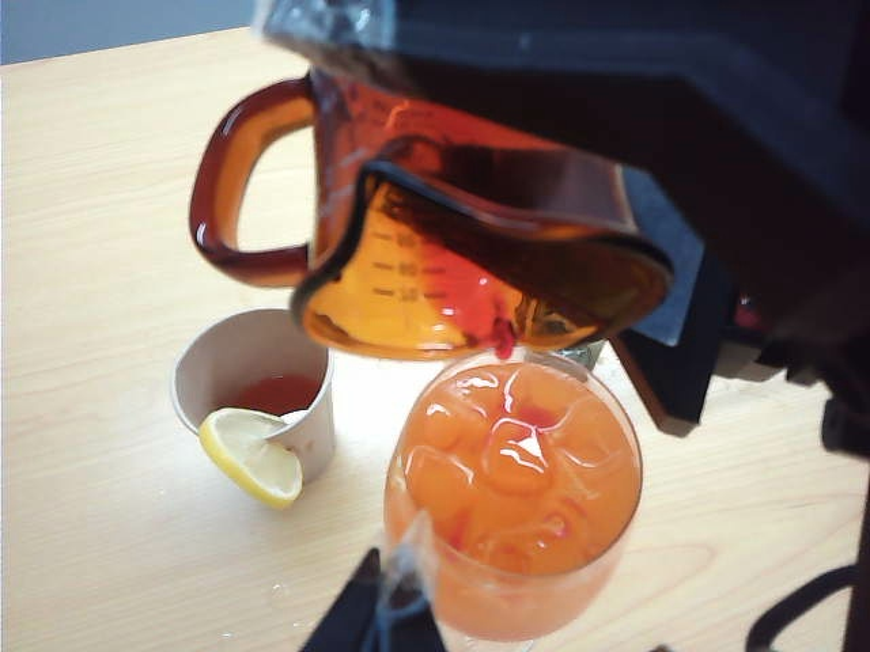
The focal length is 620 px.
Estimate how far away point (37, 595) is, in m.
0.325
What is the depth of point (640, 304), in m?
0.108
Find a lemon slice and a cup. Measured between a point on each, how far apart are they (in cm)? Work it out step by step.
Lemon slice: pixel (267, 469), depth ~ 27.0 cm
Cup: pixel (252, 347), depth ~ 33.1 cm
Gap across the image ~ 5.8 cm
Depth gap = 33.1 - 27.0 = 6.1 cm
Total distance = sqrt(gap across the image**2 + depth gap**2) = sqrt(5.8**2 + 6.1**2) = 8.4 cm
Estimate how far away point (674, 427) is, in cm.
14.0
